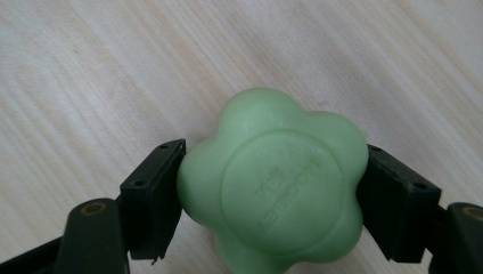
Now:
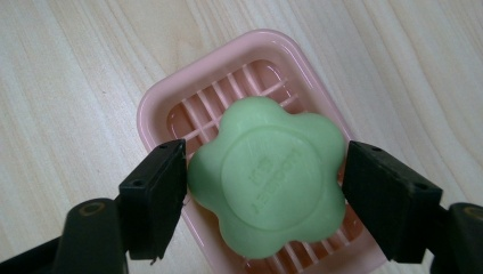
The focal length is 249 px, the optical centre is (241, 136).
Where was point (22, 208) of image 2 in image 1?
out of view
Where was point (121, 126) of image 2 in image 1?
out of view
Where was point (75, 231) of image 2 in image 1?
on the gripper
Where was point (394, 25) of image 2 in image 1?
out of view
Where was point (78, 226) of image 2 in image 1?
on the gripper
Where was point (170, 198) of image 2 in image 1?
on the gripper
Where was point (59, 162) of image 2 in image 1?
out of view
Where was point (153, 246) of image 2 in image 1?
on the gripper
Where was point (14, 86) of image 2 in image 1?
out of view
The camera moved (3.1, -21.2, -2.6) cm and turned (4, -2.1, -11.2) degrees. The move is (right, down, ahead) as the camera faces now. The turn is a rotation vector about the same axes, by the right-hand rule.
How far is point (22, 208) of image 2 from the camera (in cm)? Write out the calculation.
Same point in image 1: out of view, so can't triangulate
Estimated depth ≈ 14.6 cm
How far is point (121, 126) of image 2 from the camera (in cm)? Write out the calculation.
Same point in image 1: out of view, so can't triangulate
Estimated depth ≈ 14.7 cm
